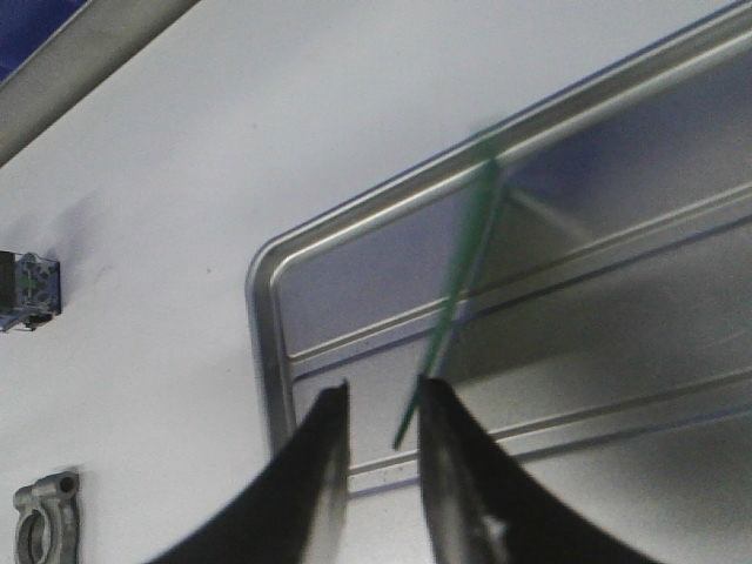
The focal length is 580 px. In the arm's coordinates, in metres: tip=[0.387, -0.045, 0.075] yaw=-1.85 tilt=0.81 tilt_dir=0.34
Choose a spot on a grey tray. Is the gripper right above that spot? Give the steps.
Grey tray: at (604, 323)
Where the gripper would land: (508, 425)
Offset right in the image ≈ 0.030 m
Offset up in the image ≈ 0.027 m
Image right, in the arm's axes = (cos(yaw), sin(yaw)) = (cos(-1.85), sin(-1.85)) = (-0.276, -0.961)
Image up, in the arm's axes = (-sin(yaw), cos(yaw)) = (0.961, -0.276)
Move = offset right * image right + offset up * image up = 0.030 * (-0.276, -0.961) + 0.027 * (0.961, -0.276) = (0.018, -0.036) m
Goal = tip + move = (0.387, -0.045) + (0.018, -0.036) = (0.405, -0.081) m
Distance to move = sqrt(0.018^2 + (-0.036)^2) = 0.040 m
Lined up (within 0.02 m)? 0.040 >= 0.02, so no
